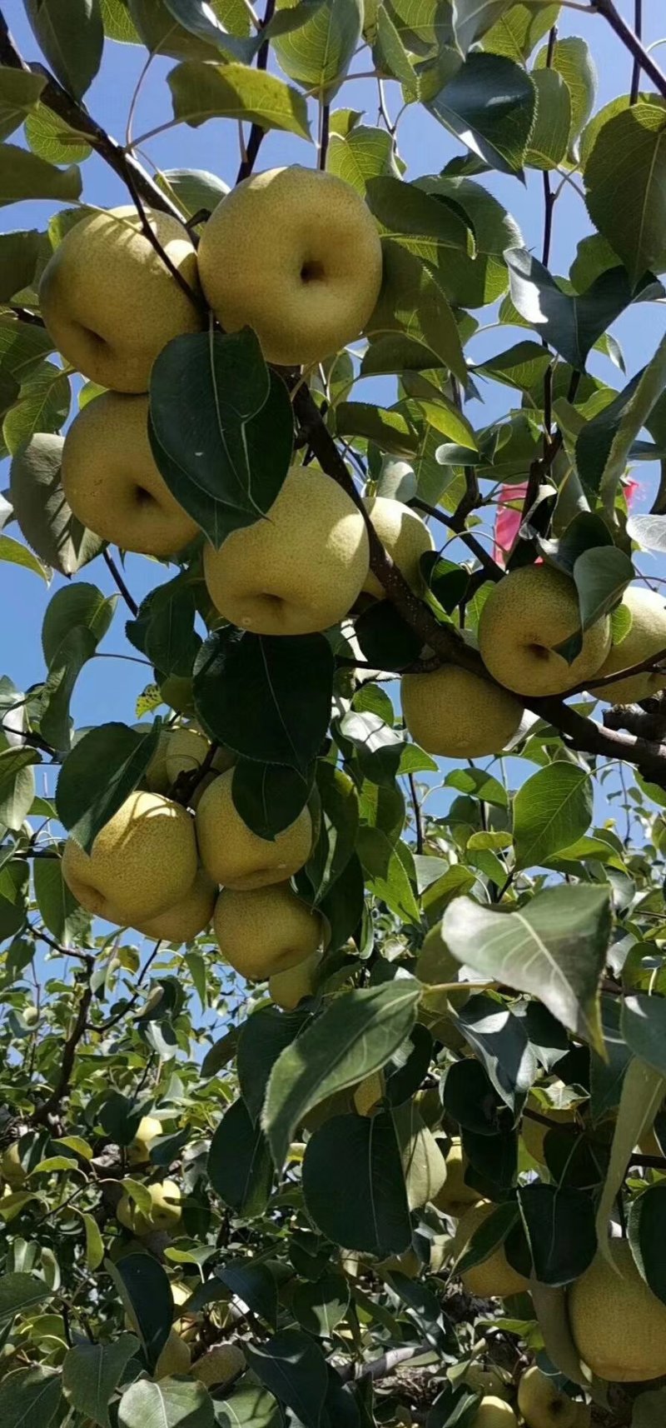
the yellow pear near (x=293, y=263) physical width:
3 in
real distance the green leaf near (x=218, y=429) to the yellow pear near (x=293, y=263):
4 in
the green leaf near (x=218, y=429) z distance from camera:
26 in
